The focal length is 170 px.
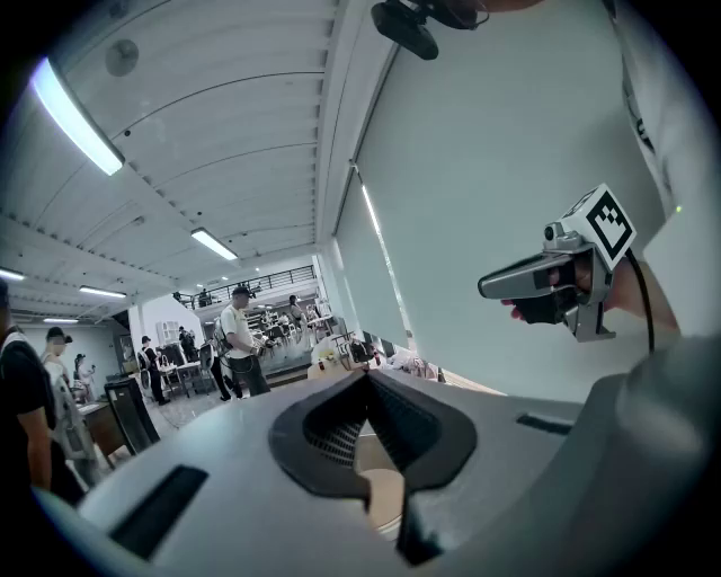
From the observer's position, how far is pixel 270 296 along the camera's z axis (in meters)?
5.534

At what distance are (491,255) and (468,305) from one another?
290 millimetres

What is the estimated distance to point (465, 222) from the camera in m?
0.675

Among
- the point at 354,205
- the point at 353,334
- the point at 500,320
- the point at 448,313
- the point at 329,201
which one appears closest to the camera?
the point at 500,320

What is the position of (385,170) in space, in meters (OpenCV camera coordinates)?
(0.180, -0.859, 1.109)

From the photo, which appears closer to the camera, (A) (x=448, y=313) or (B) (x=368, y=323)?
(A) (x=448, y=313)

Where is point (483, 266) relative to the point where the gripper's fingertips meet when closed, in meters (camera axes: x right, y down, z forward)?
(0.526, -0.141, 0.536)

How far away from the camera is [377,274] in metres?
1.722

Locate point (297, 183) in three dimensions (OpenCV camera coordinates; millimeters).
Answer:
(-821, -1341, 1923)

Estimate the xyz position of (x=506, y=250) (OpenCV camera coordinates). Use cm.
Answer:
(55.8, -13.9, 53.1)

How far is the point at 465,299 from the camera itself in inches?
30.83

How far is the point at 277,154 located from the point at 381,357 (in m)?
2.799

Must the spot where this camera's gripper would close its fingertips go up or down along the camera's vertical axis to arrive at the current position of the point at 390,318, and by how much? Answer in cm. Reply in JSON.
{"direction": "down", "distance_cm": 26.4}

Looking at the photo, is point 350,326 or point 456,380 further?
point 350,326

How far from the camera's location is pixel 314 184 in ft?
6.736

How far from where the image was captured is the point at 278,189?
1.913 meters

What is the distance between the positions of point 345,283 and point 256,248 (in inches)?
84.69

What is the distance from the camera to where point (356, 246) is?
212.6 centimetres

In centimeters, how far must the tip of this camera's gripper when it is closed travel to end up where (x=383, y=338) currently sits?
196.0

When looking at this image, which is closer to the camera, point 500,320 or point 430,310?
point 500,320

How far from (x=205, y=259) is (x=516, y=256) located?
4568mm

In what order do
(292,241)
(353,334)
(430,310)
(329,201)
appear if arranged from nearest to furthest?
(430,310) < (329,201) < (353,334) < (292,241)

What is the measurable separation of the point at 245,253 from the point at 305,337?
8.521ft

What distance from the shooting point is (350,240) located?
2.285m

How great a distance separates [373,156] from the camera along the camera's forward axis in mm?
1193

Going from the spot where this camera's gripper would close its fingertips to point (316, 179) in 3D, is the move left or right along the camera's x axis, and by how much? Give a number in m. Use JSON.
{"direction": "left", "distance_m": 0.593}

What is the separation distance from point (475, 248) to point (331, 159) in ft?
5.479
